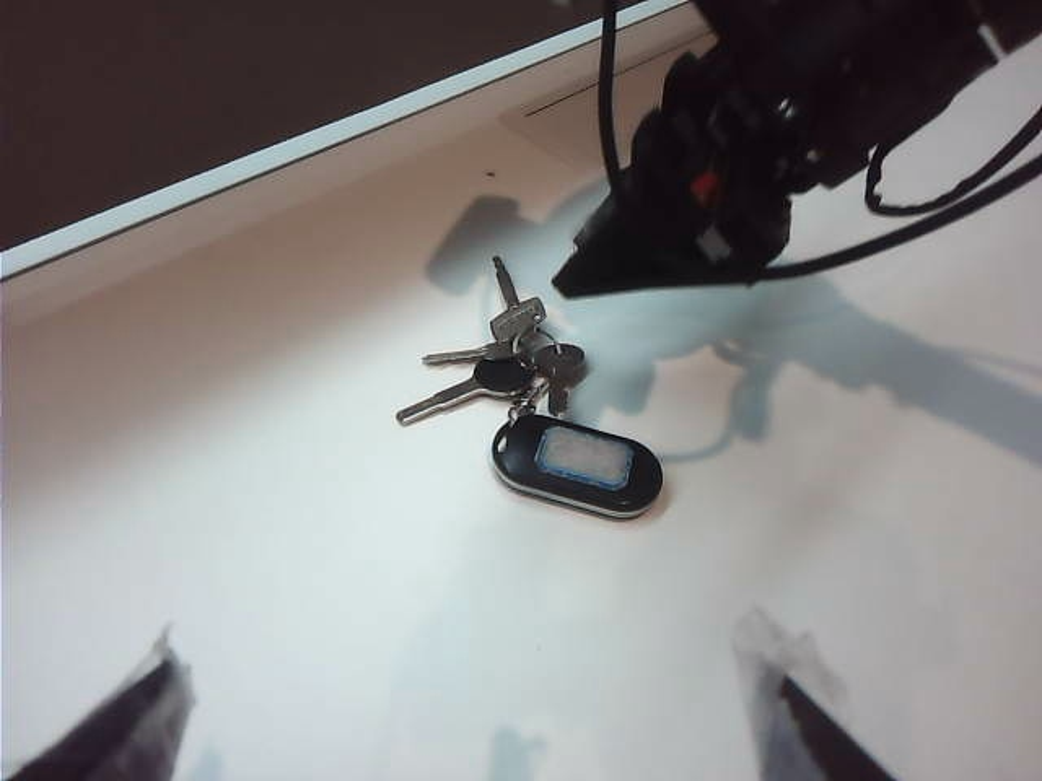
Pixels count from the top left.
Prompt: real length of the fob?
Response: Roughly 6.8 cm.

